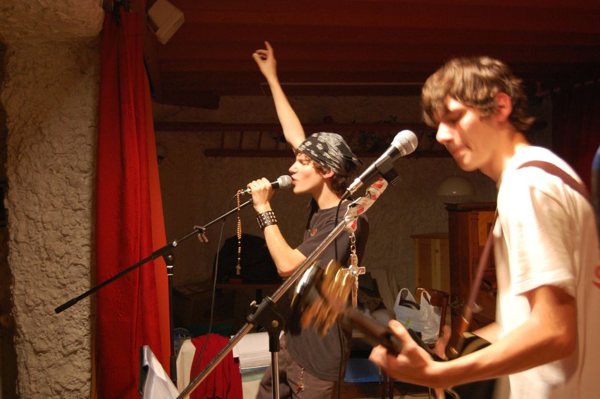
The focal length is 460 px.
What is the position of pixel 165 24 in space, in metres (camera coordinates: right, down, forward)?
(-0.74, -0.96, 2.56)

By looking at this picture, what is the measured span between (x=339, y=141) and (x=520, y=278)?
1.17 metres

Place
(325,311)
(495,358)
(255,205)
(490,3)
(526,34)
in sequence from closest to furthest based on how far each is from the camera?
(495,358)
(325,311)
(255,205)
(490,3)
(526,34)

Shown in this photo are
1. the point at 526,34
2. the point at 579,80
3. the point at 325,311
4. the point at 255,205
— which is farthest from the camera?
the point at 579,80

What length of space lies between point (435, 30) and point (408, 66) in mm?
726

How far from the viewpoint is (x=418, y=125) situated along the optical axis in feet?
17.2

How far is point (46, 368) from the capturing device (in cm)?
185

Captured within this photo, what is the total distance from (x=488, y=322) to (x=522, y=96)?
6.69 feet

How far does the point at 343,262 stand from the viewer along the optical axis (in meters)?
1.56

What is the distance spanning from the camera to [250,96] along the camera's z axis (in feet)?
17.7

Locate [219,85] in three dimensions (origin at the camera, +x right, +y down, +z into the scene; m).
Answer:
(-0.77, -1.09, 4.44)

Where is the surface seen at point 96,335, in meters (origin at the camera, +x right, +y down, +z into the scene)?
(-0.85, 0.56, 1.93)

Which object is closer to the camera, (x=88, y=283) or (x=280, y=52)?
(x=88, y=283)

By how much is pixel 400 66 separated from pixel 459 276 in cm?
185

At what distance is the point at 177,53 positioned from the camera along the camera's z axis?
3.40 metres

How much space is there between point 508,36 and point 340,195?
237 cm

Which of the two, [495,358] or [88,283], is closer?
[495,358]

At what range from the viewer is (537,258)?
725 mm

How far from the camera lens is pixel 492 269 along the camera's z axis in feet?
9.24

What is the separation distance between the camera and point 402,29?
127 inches

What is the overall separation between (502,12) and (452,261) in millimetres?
1662

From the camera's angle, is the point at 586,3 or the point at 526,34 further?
the point at 526,34

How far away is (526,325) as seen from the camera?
72 centimetres
